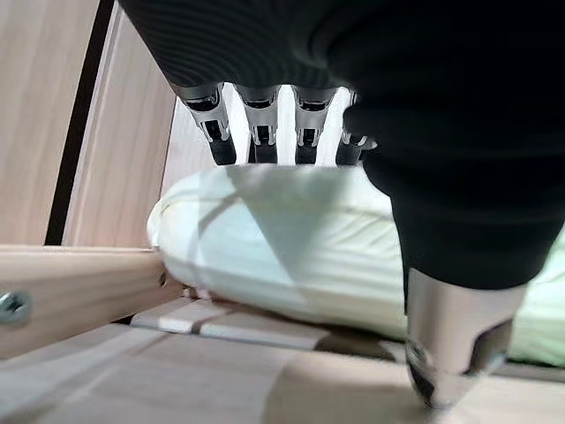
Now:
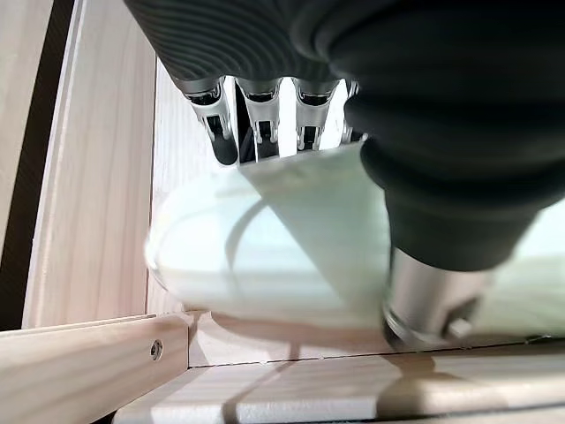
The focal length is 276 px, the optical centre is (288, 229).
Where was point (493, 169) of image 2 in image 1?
on the gripper
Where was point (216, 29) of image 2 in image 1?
on the gripper
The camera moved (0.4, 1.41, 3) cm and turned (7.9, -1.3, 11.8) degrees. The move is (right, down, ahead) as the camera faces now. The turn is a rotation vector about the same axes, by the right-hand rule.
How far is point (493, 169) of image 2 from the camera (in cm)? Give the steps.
In image 1: it moves with the camera, so can't triangulate
Estimated depth ≈ 4.9 cm
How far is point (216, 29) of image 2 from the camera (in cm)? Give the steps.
In image 1: it moves with the camera, so can't triangulate
Estimated depth ≈ 6.5 cm
